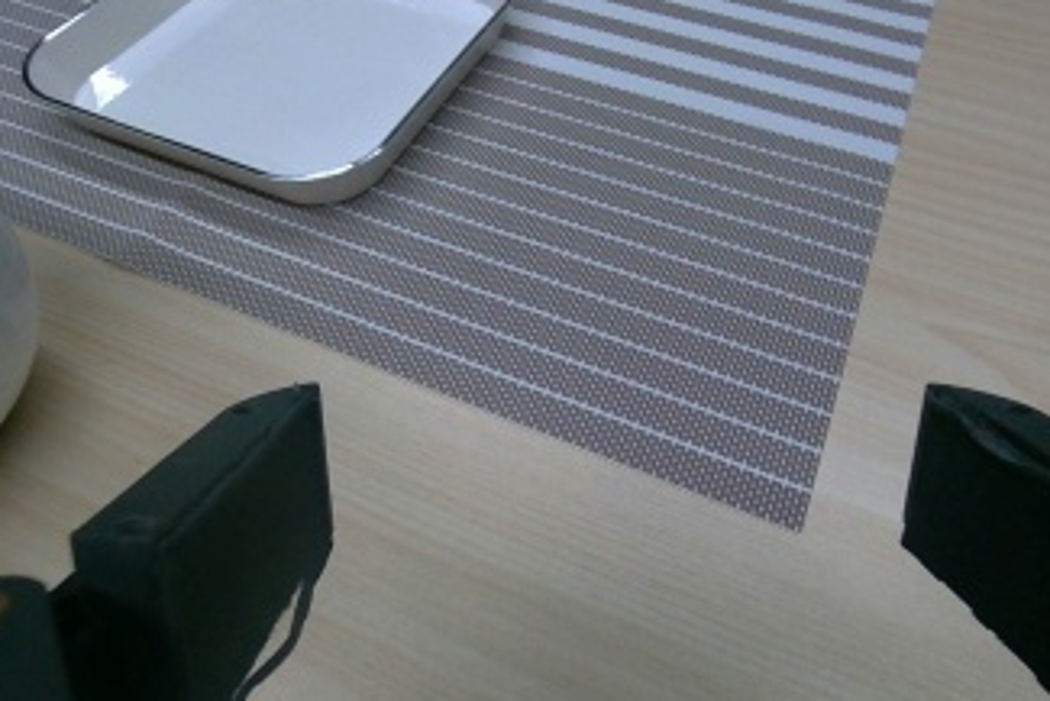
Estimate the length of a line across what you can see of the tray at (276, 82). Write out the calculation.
Physical span ≈ 15.2 cm
Opposite edges: (37, 92), (447, 92)
Span in pixels = 447 - 37 = 410 px
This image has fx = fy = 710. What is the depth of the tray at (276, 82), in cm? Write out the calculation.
Distance = focal length · physical span / span in pixels = 710 · 15.2 / 410 = 26.3 cm
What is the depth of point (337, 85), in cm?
27.7
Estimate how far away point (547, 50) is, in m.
0.293
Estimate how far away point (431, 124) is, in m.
0.267
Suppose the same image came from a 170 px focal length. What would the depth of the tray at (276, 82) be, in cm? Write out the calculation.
Distance = focal length · physical span / span in pixels = 170 · 15.2 / 410 = 6.3 cm
